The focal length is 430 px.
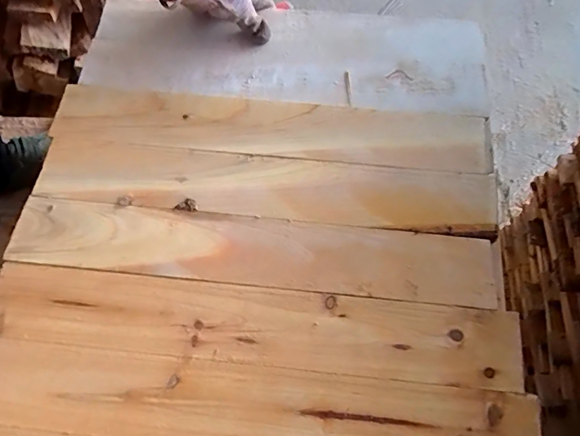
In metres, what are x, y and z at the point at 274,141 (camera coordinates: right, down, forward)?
(-0.017, -0.085, 0.481)

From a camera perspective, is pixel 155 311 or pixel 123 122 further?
pixel 123 122

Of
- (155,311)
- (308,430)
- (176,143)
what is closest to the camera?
(308,430)

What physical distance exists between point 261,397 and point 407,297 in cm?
16.2

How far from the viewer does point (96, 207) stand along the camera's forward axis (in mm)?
452

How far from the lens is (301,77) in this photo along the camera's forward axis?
20.30 inches

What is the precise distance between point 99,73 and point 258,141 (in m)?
0.21

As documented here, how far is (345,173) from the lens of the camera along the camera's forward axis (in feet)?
1.52

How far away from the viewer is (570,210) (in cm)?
93.6

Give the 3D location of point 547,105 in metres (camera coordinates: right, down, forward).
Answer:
(1.100, -0.478, 1.847)

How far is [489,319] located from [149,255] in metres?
0.33

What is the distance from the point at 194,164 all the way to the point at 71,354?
220mm

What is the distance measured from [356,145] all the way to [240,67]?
0.17m

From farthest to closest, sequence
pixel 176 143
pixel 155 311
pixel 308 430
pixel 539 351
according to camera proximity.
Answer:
pixel 539 351
pixel 176 143
pixel 155 311
pixel 308 430

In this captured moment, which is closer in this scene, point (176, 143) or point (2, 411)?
point (2, 411)

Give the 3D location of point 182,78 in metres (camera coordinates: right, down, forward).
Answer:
(-0.128, -0.165, 0.514)

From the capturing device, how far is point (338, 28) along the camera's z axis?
1.793 ft

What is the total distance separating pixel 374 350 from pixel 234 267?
15.3 centimetres

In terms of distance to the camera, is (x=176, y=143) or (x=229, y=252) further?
(x=176, y=143)

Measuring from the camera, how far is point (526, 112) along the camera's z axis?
1900 mm

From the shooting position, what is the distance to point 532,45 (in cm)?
195.6

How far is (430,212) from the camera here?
440 mm

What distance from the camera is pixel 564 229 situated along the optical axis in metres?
0.92
